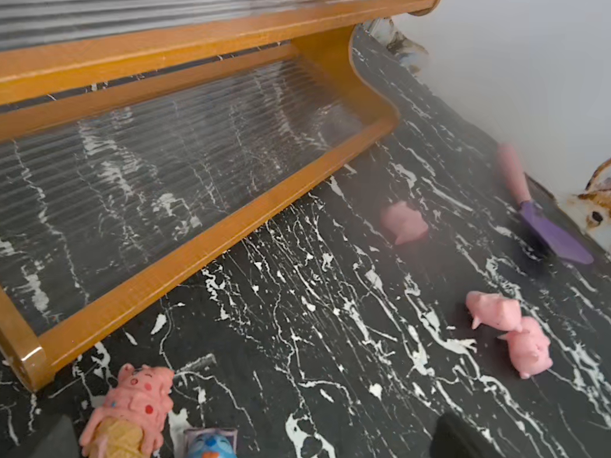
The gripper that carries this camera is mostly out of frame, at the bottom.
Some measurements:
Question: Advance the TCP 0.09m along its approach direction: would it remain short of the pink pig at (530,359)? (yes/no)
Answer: Yes

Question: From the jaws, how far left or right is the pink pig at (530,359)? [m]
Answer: 0.242m to the right

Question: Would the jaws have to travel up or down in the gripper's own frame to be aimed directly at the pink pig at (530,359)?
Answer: Down

